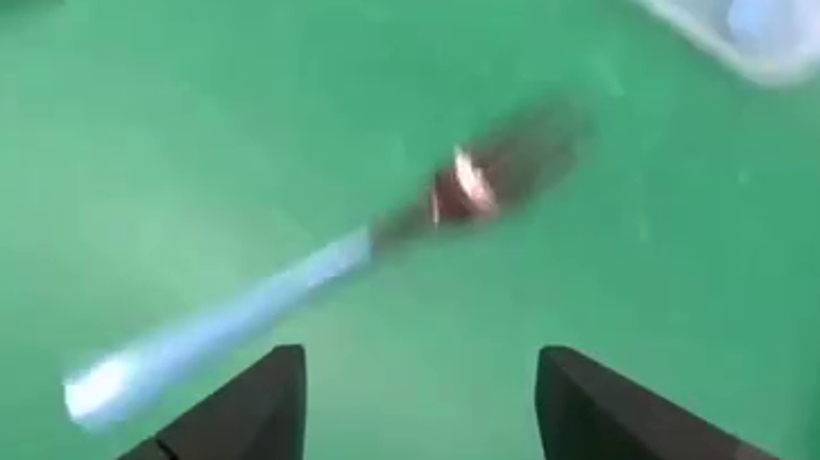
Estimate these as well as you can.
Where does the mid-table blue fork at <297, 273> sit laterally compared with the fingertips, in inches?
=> Approximately 1.2 inches to the left.
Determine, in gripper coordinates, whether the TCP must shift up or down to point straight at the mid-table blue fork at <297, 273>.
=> Go down.
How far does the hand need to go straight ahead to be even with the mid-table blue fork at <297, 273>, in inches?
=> Around 5.5 inches to go.
